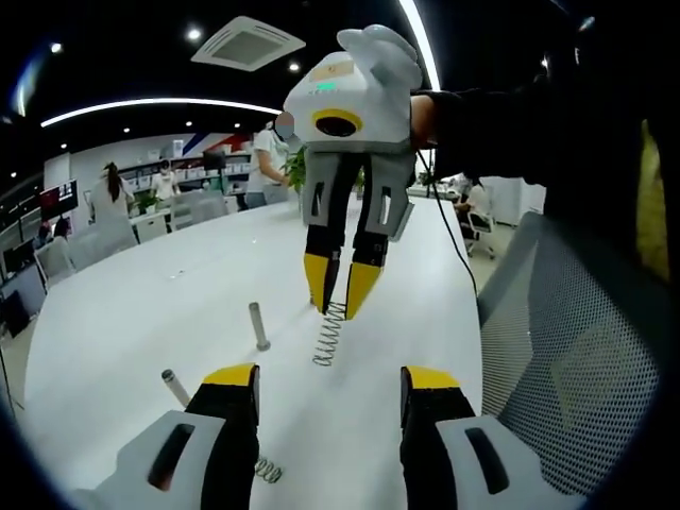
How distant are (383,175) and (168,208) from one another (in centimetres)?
334.4

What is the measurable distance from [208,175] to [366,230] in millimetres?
5113

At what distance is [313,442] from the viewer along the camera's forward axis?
134mm

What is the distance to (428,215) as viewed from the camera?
3.378 ft

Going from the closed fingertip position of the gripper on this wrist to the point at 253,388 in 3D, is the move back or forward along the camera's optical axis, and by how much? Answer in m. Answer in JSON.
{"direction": "back", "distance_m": 0.033}

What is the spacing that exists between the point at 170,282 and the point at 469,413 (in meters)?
0.535

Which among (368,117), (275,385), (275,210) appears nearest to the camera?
(368,117)

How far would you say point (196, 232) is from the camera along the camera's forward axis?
0.847m

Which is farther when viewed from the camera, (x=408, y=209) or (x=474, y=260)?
(x=474, y=260)

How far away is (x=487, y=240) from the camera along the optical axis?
3319 mm

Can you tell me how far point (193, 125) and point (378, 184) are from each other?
6314mm

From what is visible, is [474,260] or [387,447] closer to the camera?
[387,447]

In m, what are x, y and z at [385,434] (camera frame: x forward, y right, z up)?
(0.139, 0.039, -0.136)

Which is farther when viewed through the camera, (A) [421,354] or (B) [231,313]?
(B) [231,313]

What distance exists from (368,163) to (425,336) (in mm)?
209

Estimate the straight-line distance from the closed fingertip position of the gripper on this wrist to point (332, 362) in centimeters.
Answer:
11.5

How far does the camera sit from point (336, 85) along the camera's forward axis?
0.289 feet

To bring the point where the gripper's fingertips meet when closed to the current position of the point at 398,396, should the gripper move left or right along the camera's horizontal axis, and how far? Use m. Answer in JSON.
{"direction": "right", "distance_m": 0.054}

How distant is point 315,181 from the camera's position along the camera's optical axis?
0.164 meters

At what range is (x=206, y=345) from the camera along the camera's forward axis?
23.4cm

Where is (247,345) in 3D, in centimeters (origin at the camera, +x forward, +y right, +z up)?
(24.1, -10.6, -9.8)

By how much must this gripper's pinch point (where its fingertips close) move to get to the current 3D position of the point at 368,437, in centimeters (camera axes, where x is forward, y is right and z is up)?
(2.3, 2.2, -7.9)

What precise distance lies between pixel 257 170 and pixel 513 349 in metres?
1.745

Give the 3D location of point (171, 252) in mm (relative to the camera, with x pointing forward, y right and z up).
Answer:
(594, -539, 37)

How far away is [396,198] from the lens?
0.147m

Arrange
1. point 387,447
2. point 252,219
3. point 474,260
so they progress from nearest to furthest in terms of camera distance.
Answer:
point 387,447 → point 252,219 → point 474,260

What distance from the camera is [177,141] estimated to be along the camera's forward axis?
3632 mm
